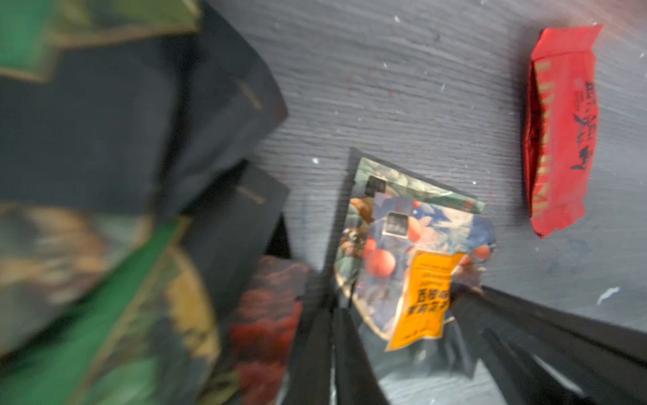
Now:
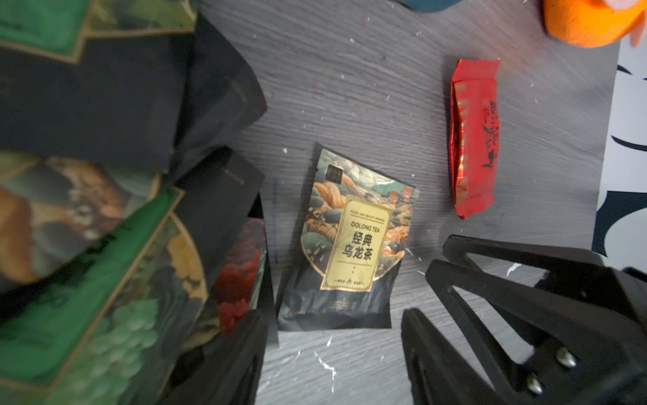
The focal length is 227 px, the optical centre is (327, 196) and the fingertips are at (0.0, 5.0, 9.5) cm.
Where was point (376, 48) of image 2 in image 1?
[428, 25]
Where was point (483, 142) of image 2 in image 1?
[573, 136]
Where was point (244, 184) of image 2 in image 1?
[263, 203]
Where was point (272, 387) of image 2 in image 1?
out of view
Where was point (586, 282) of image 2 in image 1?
out of view
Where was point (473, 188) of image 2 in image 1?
[556, 197]
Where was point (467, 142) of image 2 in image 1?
[551, 138]
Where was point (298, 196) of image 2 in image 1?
[331, 214]
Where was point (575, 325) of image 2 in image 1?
out of view
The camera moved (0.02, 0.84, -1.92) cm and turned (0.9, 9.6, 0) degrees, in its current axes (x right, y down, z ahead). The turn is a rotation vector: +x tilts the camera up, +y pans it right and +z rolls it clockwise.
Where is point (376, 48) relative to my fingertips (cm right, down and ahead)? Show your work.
Match in image 1: (428, 25)
Lens distortion: small
With the camera's turn undone = (428, 25) rotated by (-0.9, -9.6, 0) degrees = (384, 40)
Parallax in x = 384 − 376 = 8 px, too small to triangulate
Depth by eye ≈ 13.1 cm
Right of the camera ≈ 2.9 cm
Down from the camera ≈ -8.0 cm
Offset = (right, down, depth) − fingertips = (2.9, -8.0, 13.1) − (0.0, 5.0, 9.5) = (2.9, -13.0, 3.6) cm
Would the fingertips close on that exact spot? no
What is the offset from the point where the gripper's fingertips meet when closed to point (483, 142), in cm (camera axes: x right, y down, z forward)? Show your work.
Match in image 1: (573, 136)
Lens distortion: small
With the camera's turn undone = (573, 136) rotated by (-0.9, -9.6, 0) degrees = (502, 148)
Parallax in x = 502 − 483 = 19 px
Pixels from centre = 502 − 327 = 175 px
Depth = (focal length × move right − pixels from centre × move ahead) ÷ parallax = (227 × 0.02 − 175 × (-1.92)) ÷ 19 = (4.54 − (-336)) ÷ 19 = 340.54 ÷ 19 = 17.9 cm
Right of the camera ≈ 12.3 cm
Down from the camera ≈ -4.0 cm
Offset = (right, down, depth) − fingertips = (12.3, -4.0, 17.9) − (0.0, 5.0, 9.5) = (12.3, -9.0, 8.4) cm
Would the fingertips close on that exact spot? no
